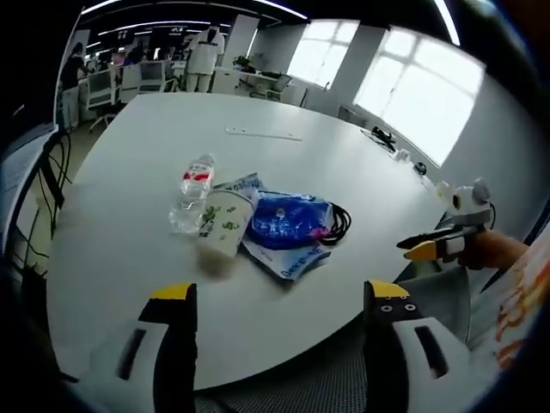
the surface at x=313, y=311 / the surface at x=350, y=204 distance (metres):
0.308
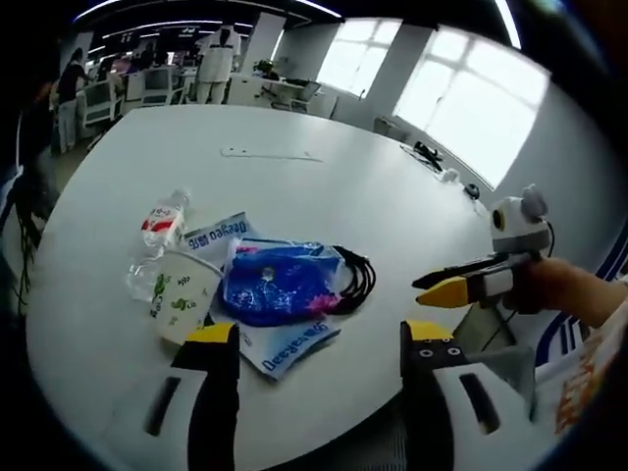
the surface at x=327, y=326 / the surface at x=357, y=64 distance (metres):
4.170
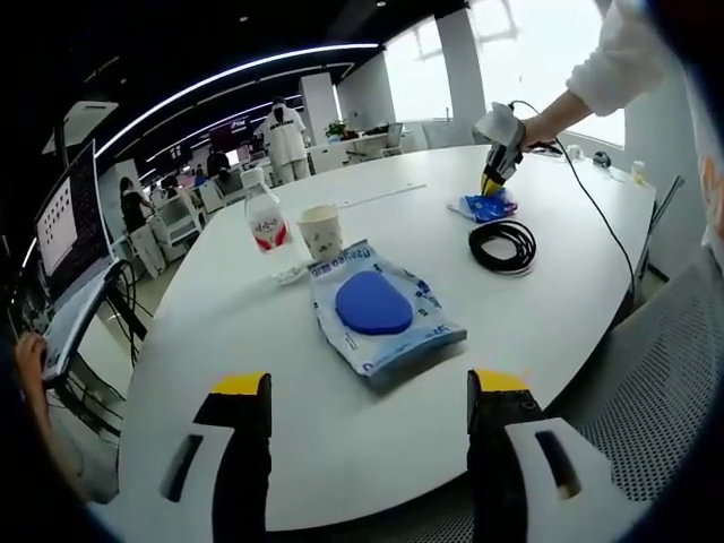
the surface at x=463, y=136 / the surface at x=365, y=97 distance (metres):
4.293
